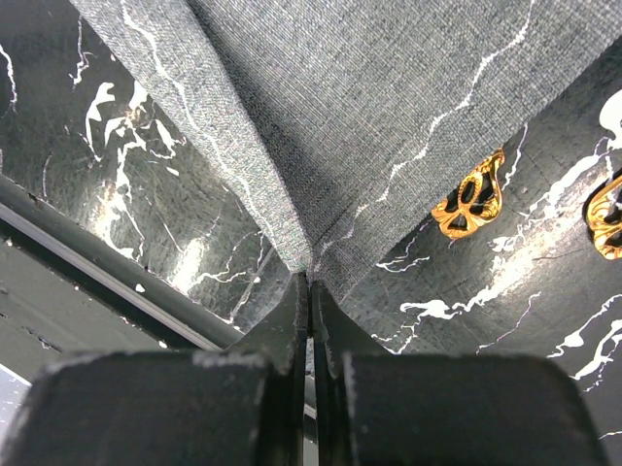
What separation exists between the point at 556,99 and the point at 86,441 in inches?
5.90

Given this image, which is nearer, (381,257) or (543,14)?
(543,14)

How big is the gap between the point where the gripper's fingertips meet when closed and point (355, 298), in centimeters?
3.7

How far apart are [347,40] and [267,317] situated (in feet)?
0.329

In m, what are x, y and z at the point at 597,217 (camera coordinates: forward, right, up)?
(0.135, 0.101, 0.007)

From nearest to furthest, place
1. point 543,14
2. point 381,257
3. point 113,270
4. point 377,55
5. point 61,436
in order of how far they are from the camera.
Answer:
point 61,436
point 543,14
point 377,55
point 381,257
point 113,270

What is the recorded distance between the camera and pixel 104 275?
224 mm

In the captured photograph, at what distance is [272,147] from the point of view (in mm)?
155

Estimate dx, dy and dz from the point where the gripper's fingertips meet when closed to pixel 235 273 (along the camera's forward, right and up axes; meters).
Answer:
(0.043, -0.038, 0.001)

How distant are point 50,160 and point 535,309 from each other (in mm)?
242

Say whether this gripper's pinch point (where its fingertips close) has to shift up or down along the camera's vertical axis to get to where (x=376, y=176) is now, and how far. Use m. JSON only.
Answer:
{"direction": "up", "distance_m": 0.043}

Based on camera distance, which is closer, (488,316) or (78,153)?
(488,316)

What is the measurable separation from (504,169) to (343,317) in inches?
3.35

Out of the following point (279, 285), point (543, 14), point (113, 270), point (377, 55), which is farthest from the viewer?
point (113, 270)

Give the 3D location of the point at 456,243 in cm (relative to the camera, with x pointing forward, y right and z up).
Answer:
(15.4, 5.7, -0.2)

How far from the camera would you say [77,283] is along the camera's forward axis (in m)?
0.230

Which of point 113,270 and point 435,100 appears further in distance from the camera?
point 113,270

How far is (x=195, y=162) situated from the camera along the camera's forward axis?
0.564ft

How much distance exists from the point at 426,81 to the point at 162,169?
0.122m

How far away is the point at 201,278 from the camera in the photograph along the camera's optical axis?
0.200 metres

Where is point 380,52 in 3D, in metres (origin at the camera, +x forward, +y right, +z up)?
(0.133, 0.023, 0.065)

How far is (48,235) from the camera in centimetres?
22.4

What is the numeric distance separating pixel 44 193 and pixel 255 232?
12.5cm

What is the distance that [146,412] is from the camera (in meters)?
0.031

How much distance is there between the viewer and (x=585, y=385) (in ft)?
0.106

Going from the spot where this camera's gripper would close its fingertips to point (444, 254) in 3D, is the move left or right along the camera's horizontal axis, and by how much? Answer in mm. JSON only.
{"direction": "right", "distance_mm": 55}

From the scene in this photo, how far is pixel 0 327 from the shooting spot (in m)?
0.265
